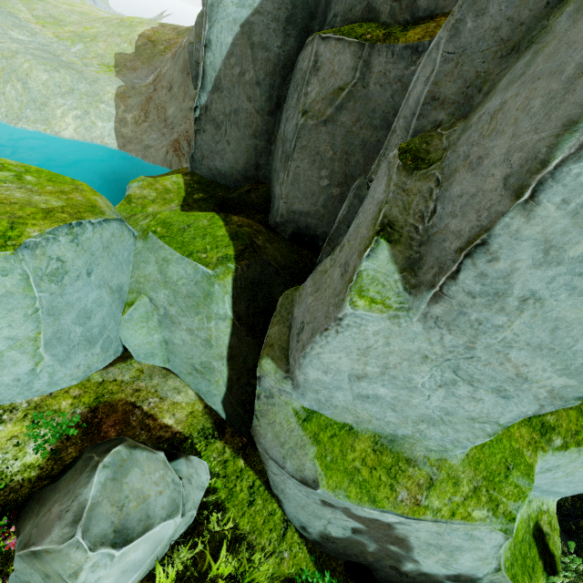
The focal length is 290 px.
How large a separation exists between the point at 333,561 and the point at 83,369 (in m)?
4.19

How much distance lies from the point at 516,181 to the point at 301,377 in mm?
2470

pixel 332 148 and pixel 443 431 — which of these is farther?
pixel 332 148

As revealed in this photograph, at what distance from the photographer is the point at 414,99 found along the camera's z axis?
2662 mm

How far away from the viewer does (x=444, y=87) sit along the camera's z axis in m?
2.40

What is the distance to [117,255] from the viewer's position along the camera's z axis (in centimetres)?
412

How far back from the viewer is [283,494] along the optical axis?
3.69 meters

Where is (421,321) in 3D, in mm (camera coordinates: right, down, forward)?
(1066, 243, 2395)

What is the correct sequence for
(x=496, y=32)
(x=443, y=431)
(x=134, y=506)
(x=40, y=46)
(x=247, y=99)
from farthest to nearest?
(x=40, y=46) > (x=247, y=99) > (x=443, y=431) > (x=134, y=506) > (x=496, y=32)

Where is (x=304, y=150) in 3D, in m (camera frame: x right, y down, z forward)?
(0.24, -2.58, 5.35)

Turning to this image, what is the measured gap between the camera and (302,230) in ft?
21.1

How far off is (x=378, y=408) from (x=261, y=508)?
2.30m

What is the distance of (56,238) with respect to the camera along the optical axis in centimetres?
313

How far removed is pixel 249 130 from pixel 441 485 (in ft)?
24.2

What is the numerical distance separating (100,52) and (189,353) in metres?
39.8

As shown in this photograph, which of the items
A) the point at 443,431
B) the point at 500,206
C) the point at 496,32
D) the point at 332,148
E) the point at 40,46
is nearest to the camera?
the point at 500,206

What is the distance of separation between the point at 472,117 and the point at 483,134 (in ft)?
1.14

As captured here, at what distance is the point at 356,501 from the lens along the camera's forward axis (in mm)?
2928

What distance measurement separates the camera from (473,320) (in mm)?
2184

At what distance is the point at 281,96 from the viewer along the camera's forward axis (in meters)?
6.25

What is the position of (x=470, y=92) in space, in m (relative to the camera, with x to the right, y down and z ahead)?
(1.40, -1.56, 2.28)

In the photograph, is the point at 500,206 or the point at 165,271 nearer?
the point at 500,206

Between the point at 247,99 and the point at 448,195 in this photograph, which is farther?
the point at 247,99
